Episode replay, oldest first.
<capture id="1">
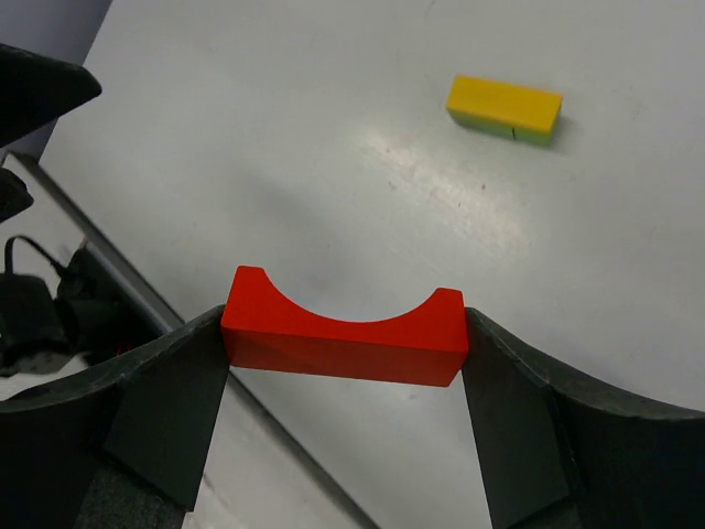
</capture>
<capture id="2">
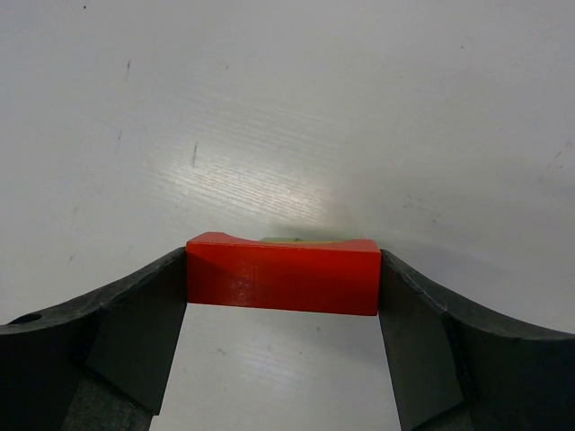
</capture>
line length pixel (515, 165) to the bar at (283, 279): 20.0 centimetres
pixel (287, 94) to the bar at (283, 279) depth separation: 12.8 centimetres
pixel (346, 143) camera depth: 25.7 centimetres
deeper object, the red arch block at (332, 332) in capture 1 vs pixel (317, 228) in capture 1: pixel (317, 228) in capture 1
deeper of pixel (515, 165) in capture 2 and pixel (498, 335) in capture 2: pixel (515, 165) in capture 2
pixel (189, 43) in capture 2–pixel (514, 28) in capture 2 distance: 23.6 centimetres
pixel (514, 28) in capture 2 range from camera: 24.2 centimetres
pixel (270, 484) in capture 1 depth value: 40.4 centimetres
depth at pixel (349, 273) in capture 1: 38.3 centimetres
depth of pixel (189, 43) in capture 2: 27.0 centimetres
